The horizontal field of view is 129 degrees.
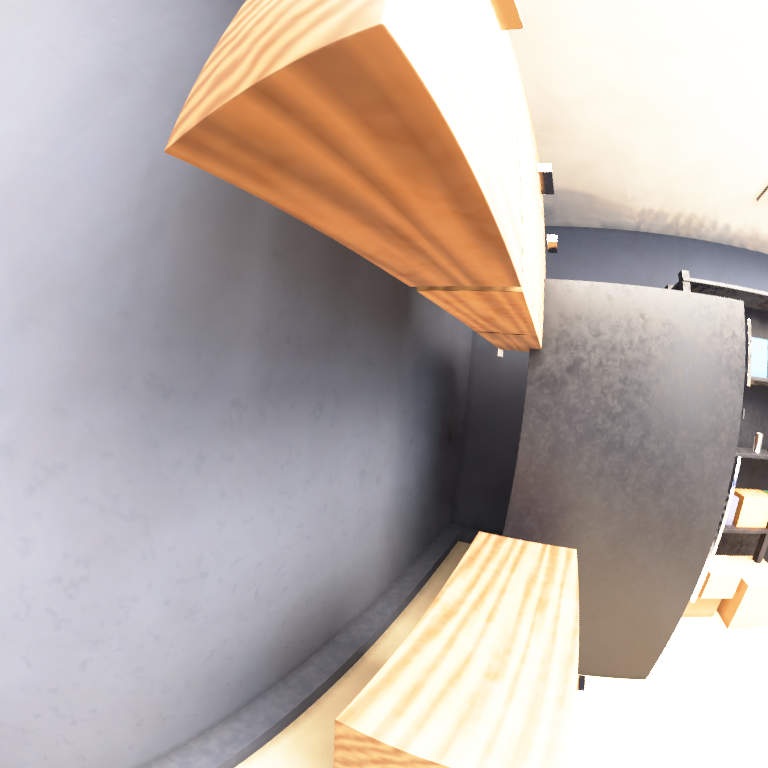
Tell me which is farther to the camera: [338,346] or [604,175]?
[604,175]

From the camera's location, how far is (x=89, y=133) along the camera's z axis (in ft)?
1.17

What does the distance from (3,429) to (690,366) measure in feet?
6.52

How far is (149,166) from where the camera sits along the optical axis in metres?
0.50

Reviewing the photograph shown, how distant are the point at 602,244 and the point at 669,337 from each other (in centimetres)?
173.6

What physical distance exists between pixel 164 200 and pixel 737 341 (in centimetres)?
195.2

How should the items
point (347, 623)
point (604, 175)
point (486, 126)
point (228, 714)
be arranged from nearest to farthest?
point (486, 126), point (228, 714), point (347, 623), point (604, 175)

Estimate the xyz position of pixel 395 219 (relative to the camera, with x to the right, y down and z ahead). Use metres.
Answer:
(0.012, -0.170, 0.326)

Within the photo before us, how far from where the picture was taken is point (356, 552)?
1.45 metres

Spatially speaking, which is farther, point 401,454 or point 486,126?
point 401,454

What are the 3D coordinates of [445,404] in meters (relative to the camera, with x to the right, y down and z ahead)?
(0.428, 0.143, 2.351)

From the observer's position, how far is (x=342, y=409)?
1.26 metres

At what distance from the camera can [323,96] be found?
0.15 metres

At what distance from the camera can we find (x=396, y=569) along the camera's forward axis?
6.279 feet

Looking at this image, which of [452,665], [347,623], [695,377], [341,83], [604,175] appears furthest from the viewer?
[604,175]

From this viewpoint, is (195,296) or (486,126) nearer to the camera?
(486,126)

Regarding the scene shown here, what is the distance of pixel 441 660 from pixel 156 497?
0.70 meters

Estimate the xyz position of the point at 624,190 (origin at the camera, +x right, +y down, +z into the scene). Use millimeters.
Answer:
(1634, -1315, 1658)

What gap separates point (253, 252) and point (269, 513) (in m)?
0.76

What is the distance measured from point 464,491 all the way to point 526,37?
3.11m

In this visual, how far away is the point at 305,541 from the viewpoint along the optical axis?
1.12m

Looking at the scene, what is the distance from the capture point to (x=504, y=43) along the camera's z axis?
1.679ft

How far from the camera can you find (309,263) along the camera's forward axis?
101.3cm
